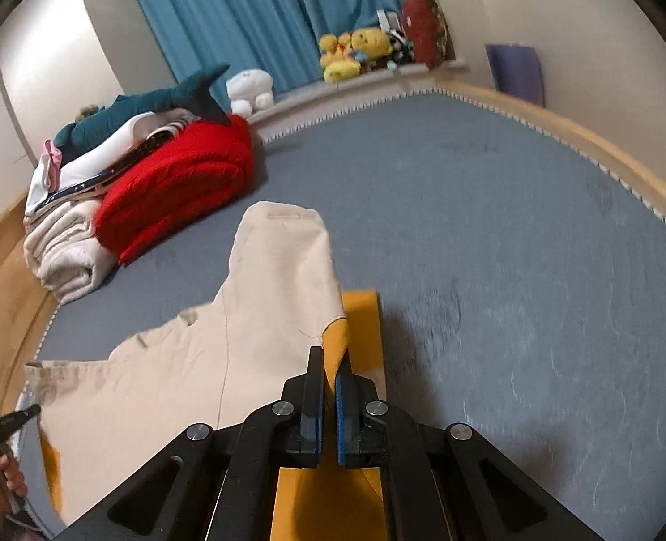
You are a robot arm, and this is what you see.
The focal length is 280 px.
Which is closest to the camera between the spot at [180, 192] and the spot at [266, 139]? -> spot at [180, 192]
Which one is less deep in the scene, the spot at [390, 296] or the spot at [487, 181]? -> spot at [390, 296]
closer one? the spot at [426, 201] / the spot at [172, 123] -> spot at [426, 201]
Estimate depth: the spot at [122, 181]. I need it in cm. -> 64
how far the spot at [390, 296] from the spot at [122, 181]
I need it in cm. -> 83
